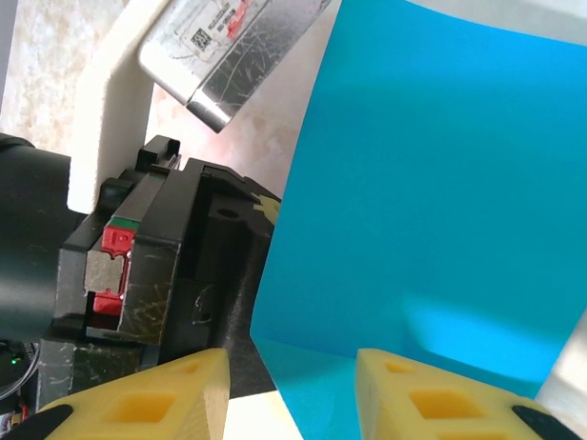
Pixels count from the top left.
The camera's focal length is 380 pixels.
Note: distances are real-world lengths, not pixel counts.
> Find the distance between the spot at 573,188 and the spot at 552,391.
Just about 6.1cm.
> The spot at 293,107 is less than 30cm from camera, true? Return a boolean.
true
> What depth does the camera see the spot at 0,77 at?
Somewhere near 47.9cm.
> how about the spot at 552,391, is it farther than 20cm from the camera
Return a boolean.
false
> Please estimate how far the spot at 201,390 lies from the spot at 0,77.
approx 58.7cm
